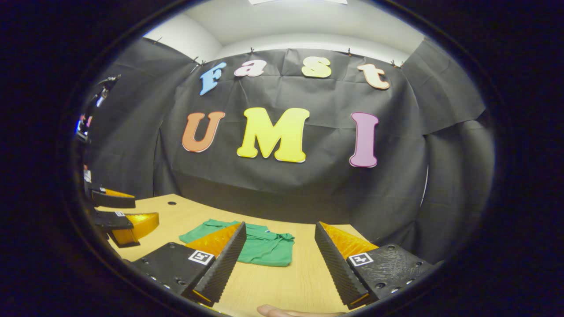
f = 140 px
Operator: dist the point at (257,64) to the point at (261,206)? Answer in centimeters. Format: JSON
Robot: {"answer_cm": 74}
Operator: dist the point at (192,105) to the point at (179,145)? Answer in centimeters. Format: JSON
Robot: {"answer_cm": 25}
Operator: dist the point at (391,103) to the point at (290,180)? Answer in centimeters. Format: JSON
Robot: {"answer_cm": 59}
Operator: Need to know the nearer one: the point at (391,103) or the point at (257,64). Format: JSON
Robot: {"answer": "point at (391,103)"}
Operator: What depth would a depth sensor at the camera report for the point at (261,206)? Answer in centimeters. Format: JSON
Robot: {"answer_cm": 55}
